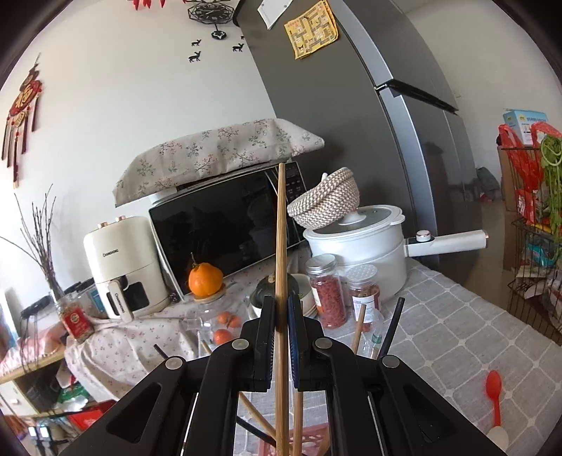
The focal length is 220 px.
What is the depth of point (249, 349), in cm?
7.5
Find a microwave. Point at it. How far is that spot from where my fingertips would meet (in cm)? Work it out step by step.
Where the fingertips would meet: pixel (284, 306), depth: about 12.9 cm
Microwave: pixel (221, 219), depth: about 53.8 cm
Forward = object depth - fingertip depth = 53.8 - 12.9 = 40.9 cm
Right of the fingertips: about -15.8 cm
Down from the fingertips: about -10.7 cm
Distance = sqrt(forward^2 + right^2 + down^2) = sqrt(40.9^2 + (-15.8)^2 + (-10.7)^2) = 45.1 cm
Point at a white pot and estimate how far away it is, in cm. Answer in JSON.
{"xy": [369, 235], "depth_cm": 37.3}
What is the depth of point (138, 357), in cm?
43.5
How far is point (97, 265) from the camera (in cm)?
43.6
